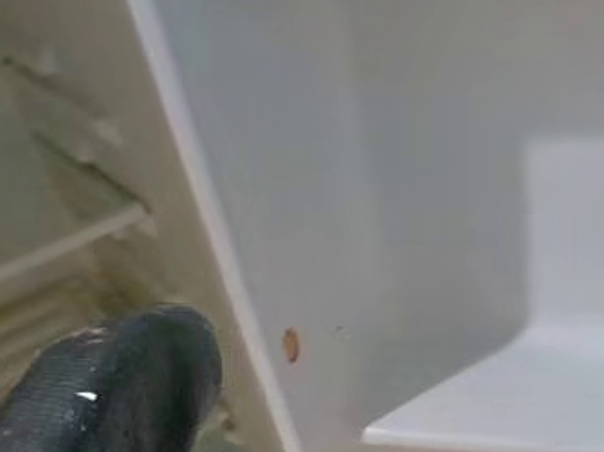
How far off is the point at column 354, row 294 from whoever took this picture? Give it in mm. It's roughly 335 millimeters from the lens.
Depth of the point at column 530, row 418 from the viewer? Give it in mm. Roughly 294 millimeters.
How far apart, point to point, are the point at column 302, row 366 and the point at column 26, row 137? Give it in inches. Approximately 17.7 inches.
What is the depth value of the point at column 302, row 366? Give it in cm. Close to 31.0 centimeters.
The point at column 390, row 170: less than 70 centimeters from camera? Yep.
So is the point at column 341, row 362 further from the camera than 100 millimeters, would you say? Yep.
